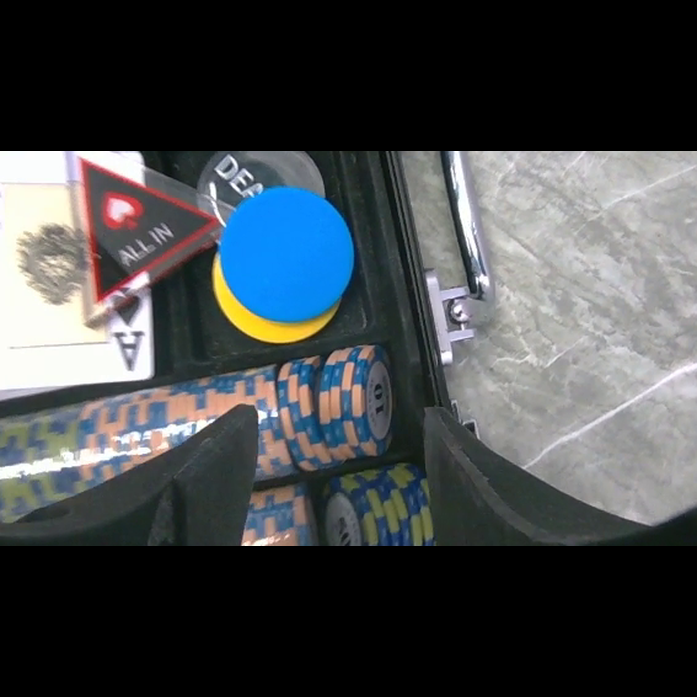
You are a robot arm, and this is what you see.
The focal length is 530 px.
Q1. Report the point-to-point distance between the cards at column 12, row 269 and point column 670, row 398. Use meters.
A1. 0.264 metres.

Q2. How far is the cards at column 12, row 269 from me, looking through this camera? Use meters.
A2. 0.193 metres.

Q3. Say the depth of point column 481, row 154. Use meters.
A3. 0.227 metres.

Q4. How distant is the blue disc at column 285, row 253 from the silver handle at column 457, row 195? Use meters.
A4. 0.075 metres.

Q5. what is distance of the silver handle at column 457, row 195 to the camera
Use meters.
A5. 0.216 metres.

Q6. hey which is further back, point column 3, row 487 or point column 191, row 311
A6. Point column 191, row 311.

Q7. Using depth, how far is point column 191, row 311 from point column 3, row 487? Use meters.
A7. 0.085 metres.

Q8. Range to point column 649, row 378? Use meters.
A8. 0.223 metres.

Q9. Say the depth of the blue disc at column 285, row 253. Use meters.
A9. 0.198 metres.

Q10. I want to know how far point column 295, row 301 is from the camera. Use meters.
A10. 0.199 metres.

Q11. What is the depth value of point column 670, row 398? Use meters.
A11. 0.222 metres.

